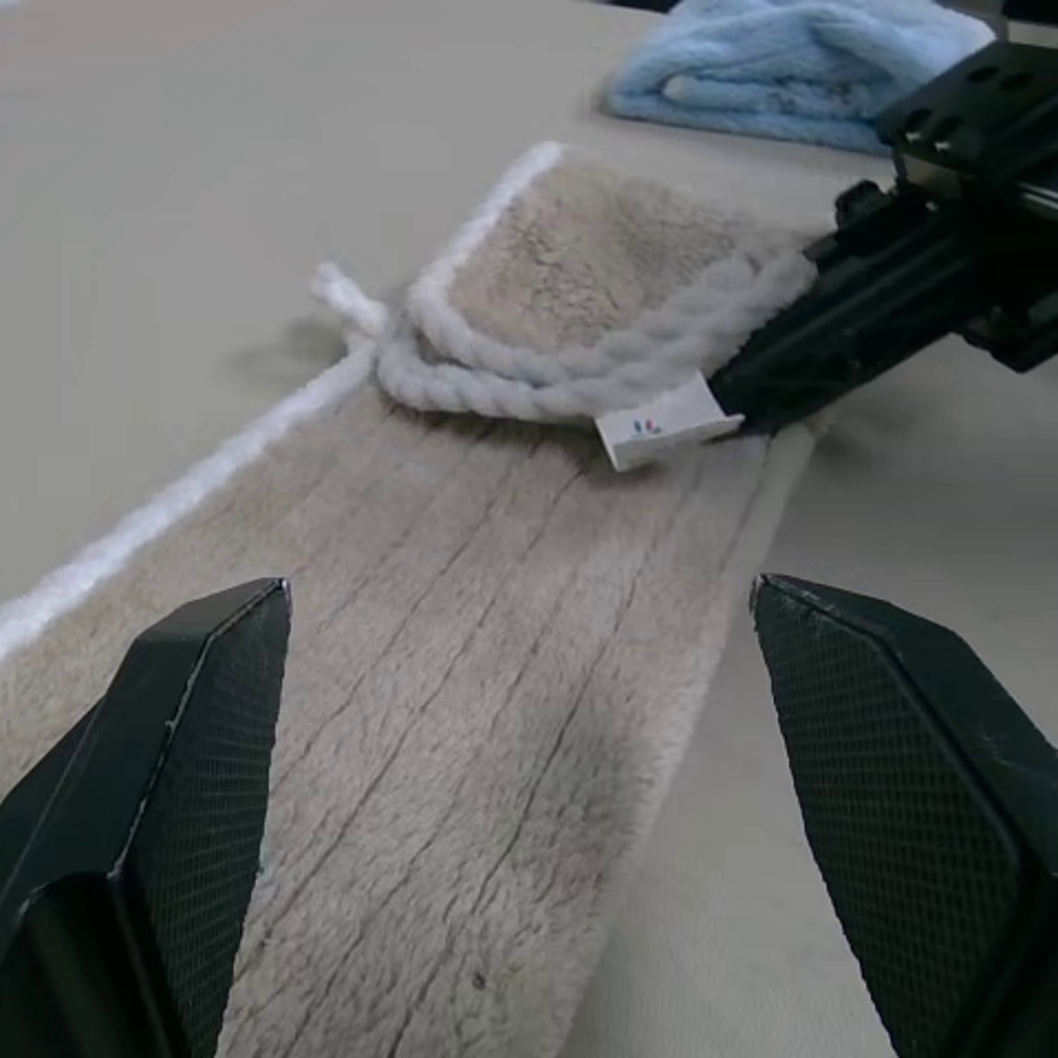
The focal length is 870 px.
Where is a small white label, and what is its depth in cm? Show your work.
Position in the image: (686, 417)
Opposite edges: (659, 398), (679, 447)
Span in pixels = √((679 − 659)² + (447 − 398)²) = 53 px
True span ≈ 1.2 cm
Distance = focal length × true span ÷ span in pixels = 870 × 1.2 ÷ 53 = 19.7 cm
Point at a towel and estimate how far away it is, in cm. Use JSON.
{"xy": [803, 71], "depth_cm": 40.6}
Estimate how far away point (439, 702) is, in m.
0.147
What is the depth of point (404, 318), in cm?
22.6
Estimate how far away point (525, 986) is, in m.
0.115
